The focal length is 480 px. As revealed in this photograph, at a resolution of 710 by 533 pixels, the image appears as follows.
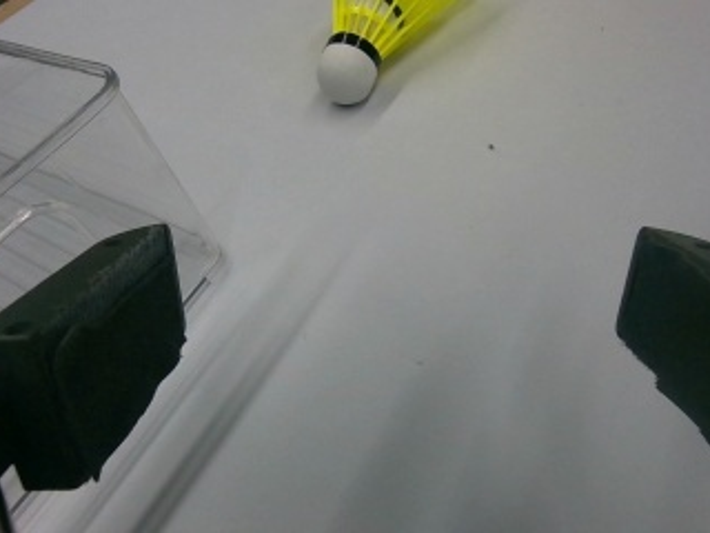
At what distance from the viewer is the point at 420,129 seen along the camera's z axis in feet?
0.678

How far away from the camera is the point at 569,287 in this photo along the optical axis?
5.89 inches

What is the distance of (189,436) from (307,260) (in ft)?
0.228

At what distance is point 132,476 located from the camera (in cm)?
14.2

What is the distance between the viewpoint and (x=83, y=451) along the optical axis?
0.064 m

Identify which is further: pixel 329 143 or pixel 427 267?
pixel 329 143

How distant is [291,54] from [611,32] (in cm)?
16.1

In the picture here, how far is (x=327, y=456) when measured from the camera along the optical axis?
5.28 inches

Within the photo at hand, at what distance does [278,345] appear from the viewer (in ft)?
0.518

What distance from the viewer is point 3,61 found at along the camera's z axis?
153 mm

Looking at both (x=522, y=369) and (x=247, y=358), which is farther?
(x=247, y=358)

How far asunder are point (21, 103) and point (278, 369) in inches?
5.32

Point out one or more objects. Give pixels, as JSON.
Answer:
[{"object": "clear plastic tray", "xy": [7, 167]}]

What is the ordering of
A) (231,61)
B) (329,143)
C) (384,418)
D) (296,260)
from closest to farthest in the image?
(384,418) → (296,260) → (329,143) → (231,61)

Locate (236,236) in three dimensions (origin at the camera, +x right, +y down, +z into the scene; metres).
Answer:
(-0.047, -0.012, 0.191)

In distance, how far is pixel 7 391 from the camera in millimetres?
60

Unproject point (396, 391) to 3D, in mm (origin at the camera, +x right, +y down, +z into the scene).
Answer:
(12, 37, 141)

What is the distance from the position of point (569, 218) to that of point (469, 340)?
59 mm
